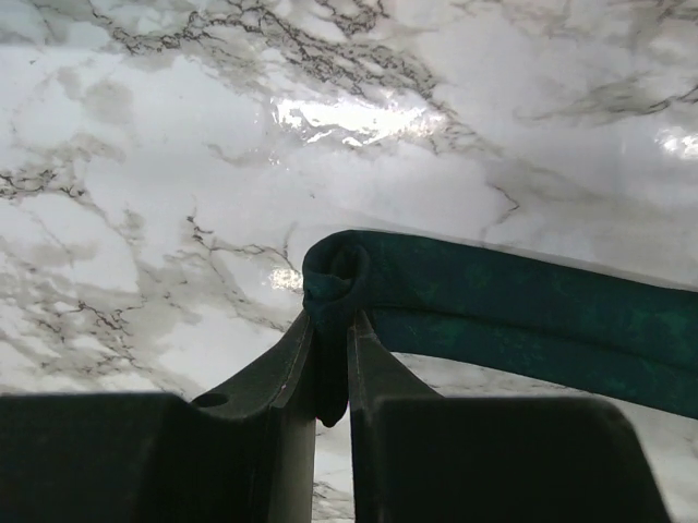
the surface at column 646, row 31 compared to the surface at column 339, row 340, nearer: surface at column 339, row 340
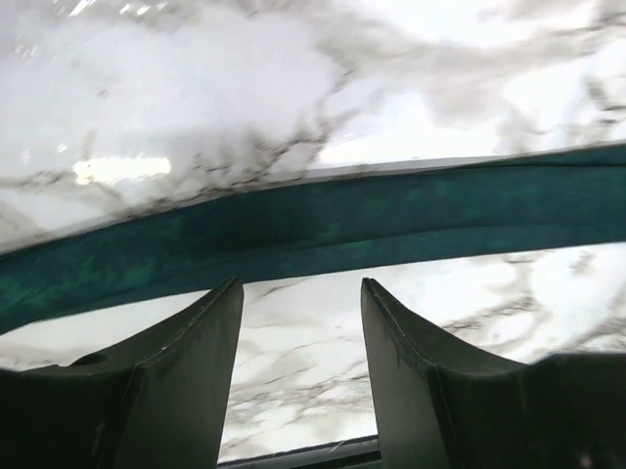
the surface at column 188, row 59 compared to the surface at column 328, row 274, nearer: surface at column 188, row 59
